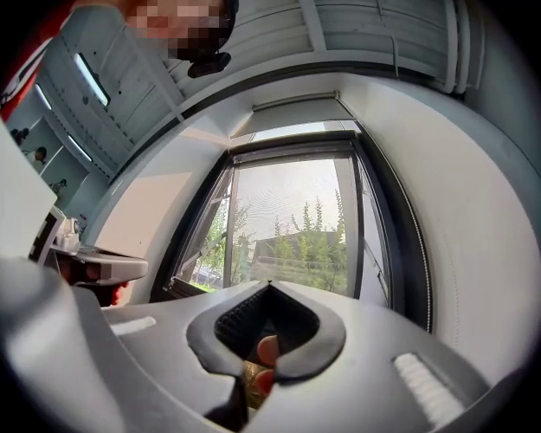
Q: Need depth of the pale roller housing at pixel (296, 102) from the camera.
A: About 87.4 cm.
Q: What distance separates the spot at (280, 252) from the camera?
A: About 62.8 cm.
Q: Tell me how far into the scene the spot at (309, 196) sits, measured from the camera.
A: About 62.9 cm.
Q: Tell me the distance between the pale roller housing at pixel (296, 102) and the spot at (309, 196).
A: About 87.4 cm.
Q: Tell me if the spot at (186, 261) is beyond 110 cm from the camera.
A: No.
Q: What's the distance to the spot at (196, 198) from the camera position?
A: About 52.9 cm.
